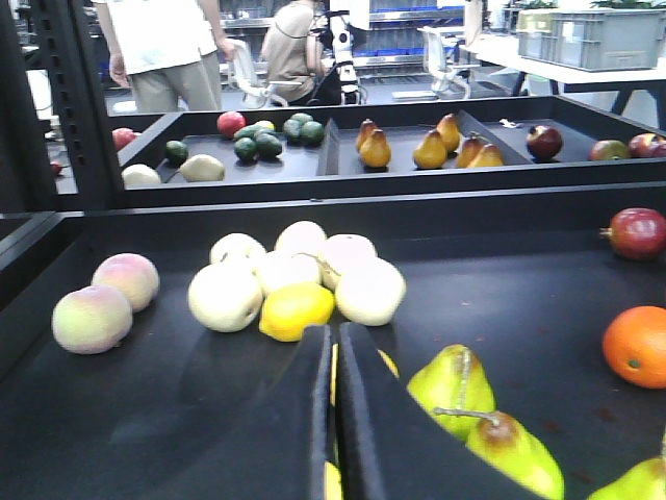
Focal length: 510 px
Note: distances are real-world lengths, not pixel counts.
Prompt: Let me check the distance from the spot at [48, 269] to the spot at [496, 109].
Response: 1342 mm

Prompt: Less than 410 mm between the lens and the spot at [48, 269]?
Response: no

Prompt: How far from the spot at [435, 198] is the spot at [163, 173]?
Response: 717 mm

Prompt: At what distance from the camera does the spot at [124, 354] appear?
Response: 595 mm

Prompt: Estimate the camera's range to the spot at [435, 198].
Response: 834 mm

